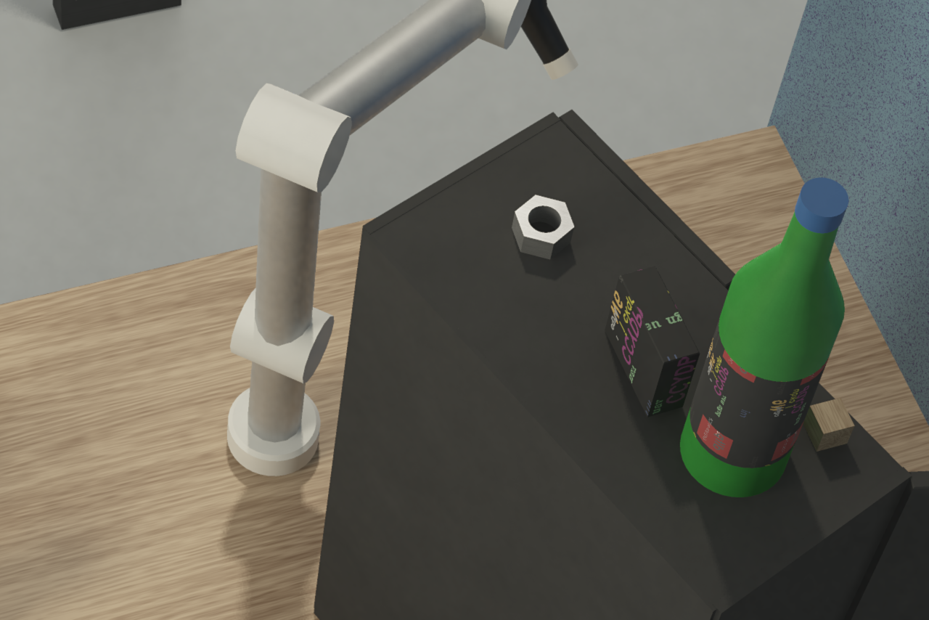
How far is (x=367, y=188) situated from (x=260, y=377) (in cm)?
133.7

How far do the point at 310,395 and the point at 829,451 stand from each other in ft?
2.596

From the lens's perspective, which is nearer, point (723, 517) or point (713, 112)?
point (723, 517)

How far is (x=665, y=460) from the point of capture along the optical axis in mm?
1937

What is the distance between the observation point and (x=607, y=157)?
2080 millimetres

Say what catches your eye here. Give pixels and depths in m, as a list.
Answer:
- nut (546, 215): 2.032 m

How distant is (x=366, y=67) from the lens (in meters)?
2.230

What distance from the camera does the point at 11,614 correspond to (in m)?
2.475

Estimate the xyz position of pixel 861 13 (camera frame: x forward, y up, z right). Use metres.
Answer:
(2.620, 0.279, 0.374)

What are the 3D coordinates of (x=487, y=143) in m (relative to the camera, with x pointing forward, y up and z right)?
(3.864, 0.231, 0.032)

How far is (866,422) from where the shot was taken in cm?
268.4

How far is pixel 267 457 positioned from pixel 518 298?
2.013 ft

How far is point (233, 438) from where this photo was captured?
2.564m

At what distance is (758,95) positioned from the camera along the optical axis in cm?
396.3

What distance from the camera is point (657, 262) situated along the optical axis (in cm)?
203.1

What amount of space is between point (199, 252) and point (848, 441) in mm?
1865

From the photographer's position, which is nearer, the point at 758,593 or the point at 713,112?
the point at 758,593
